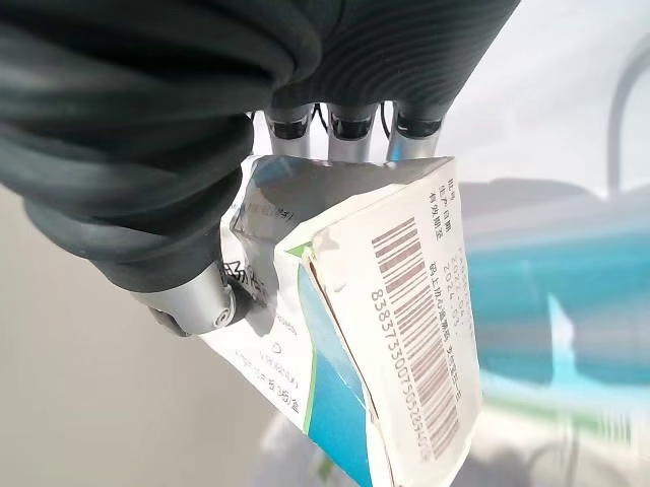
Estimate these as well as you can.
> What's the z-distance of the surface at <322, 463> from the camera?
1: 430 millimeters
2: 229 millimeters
1
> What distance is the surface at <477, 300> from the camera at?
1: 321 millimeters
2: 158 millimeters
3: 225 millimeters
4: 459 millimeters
3
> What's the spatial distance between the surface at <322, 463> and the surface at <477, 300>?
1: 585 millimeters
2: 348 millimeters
2
